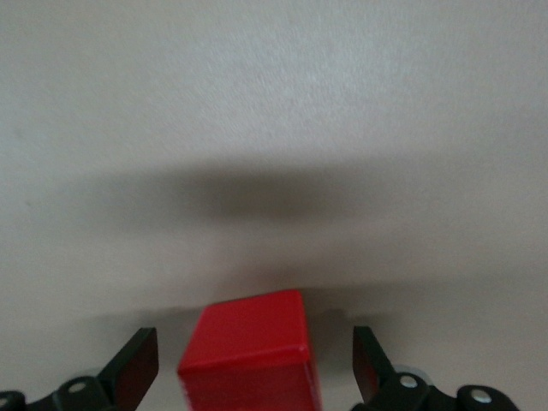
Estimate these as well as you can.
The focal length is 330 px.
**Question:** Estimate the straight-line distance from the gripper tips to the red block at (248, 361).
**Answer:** 0.047 m

